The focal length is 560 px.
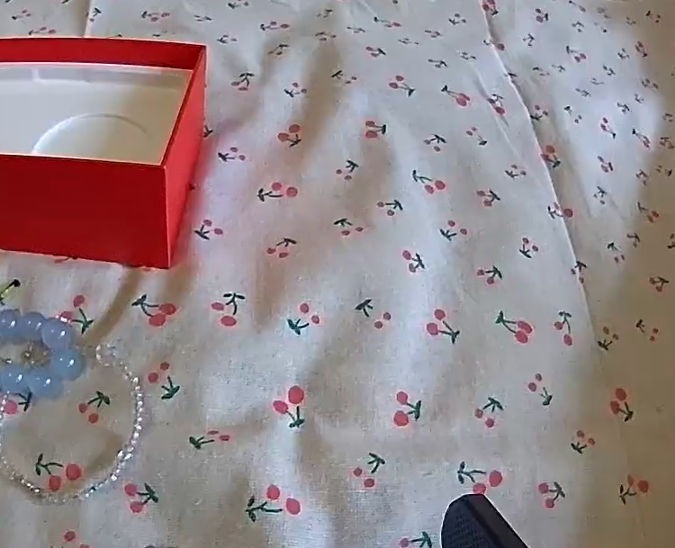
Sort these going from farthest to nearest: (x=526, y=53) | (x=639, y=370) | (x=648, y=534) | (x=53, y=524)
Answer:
(x=526, y=53) > (x=639, y=370) > (x=648, y=534) > (x=53, y=524)

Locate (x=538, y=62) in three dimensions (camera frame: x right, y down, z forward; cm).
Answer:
(15.3, -15.5, 36.8)

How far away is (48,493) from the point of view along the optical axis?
16.1cm

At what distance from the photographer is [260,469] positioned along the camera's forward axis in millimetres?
180

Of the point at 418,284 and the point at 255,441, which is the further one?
the point at 418,284

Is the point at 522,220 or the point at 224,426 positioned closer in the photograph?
the point at 224,426

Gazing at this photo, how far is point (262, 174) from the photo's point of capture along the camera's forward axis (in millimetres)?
267

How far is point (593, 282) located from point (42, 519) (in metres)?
0.271

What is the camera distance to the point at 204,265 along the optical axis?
0.225 m

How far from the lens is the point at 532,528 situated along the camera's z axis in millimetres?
184

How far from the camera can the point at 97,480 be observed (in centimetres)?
16.8

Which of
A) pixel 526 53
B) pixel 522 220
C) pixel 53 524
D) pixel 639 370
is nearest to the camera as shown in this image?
pixel 53 524

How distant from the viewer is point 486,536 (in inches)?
3.61

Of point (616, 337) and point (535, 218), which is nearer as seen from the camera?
point (616, 337)

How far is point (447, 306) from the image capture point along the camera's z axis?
240mm

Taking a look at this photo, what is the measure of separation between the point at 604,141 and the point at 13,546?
38.7 cm

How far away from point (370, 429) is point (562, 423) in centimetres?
8.6

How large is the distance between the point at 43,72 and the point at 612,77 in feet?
1.300

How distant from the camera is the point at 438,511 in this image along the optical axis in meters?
0.183

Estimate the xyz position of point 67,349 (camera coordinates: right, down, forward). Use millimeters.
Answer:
(-101, 28, 190)

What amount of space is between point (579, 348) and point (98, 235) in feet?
0.714

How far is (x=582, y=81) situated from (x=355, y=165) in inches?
8.53

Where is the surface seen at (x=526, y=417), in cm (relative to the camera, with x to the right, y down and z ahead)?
(8.0, 5.6, 21.4)
